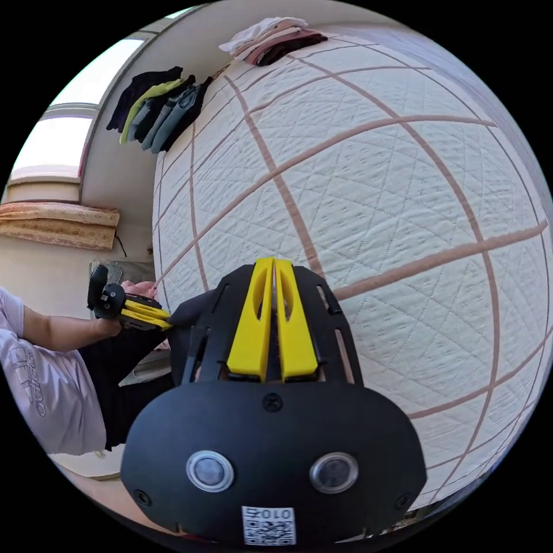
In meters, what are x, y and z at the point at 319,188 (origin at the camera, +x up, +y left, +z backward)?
(0.098, -0.045, -0.151)

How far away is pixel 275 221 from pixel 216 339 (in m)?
0.15

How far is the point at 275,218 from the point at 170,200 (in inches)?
13.02

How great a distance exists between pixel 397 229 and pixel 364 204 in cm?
3.9

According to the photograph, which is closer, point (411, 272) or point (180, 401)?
point (180, 401)

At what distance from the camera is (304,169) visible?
0.16 m

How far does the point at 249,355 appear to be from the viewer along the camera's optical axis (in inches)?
2.47

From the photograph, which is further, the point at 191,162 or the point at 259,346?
the point at 191,162

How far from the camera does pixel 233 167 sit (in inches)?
8.35

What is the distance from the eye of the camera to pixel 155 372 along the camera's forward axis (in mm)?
865

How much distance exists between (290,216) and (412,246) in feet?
0.42

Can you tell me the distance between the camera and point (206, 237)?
242 mm

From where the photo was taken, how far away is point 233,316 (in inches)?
3.05

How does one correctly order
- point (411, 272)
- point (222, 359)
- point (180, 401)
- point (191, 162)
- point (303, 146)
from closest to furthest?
point (180, 401), point (222, 359), point (411, 272), point (303, 146), point (191, 162)

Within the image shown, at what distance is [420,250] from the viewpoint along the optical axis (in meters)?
0.11

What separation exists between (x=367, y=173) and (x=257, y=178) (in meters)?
0.14

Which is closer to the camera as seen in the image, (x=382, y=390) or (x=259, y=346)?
(x=259, y=346)

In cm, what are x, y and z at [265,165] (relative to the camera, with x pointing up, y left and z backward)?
(15.5, 1.7, -18.3)

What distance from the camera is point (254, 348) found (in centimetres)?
6.5

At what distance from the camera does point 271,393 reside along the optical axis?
47 millimetres

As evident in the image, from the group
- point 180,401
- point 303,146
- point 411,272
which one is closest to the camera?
point 180,401

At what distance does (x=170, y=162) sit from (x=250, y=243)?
1.554 feet

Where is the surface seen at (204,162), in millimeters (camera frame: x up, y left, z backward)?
(241, 150, -255)
